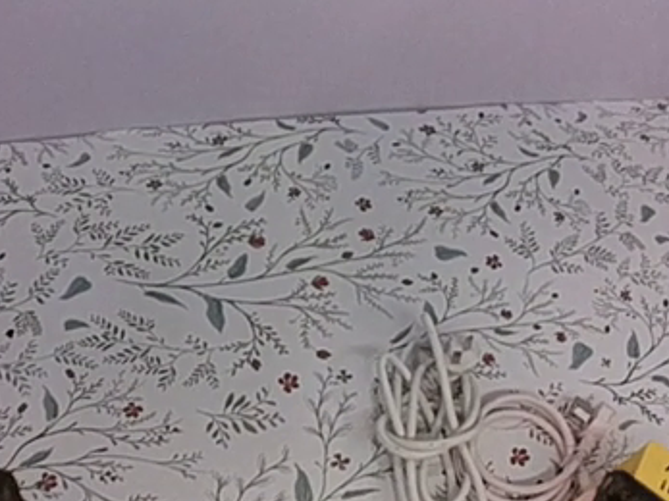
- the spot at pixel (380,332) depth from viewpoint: 57.0cm
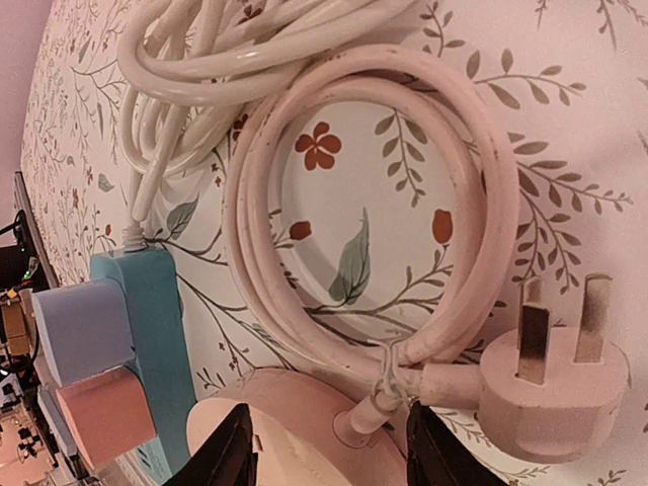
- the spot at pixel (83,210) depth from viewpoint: 23.7cm
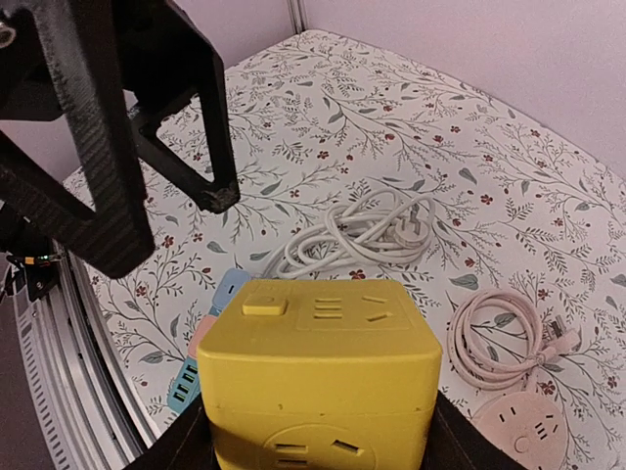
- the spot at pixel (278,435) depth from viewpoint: 7.2cm
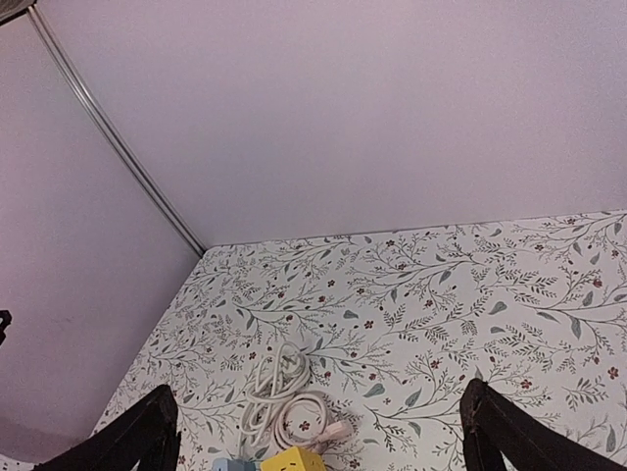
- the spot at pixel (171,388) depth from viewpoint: 63.3cm
